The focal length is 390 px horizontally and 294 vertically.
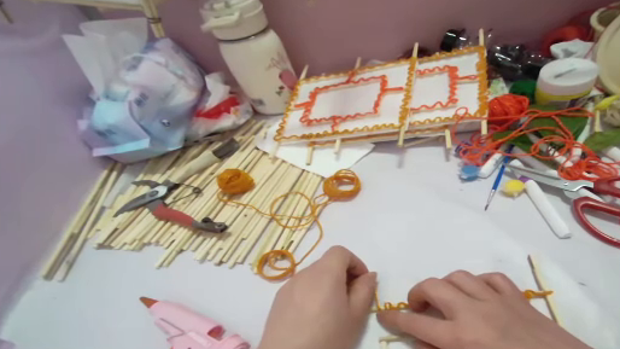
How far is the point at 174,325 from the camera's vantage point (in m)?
0.314

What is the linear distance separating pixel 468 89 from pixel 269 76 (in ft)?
0.843

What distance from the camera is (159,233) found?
0.451 m

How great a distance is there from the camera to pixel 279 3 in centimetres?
63.6

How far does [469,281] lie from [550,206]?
157 mm

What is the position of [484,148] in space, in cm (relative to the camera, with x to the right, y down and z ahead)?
(18.6, -3.6, 40.8)

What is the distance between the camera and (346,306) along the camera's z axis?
25.6 cm

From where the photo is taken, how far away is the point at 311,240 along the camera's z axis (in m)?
0.379

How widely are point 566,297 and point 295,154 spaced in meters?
0.354

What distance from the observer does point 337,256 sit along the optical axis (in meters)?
0.283

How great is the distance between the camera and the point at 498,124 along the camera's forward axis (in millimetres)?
431

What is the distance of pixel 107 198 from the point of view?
53.4 cm

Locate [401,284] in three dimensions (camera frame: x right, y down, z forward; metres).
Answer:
(0.078, 0.124, 0.305)

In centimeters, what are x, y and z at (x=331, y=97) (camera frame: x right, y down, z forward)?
(3.2, -12.5, 54.1)

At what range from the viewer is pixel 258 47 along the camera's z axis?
21.51 inches
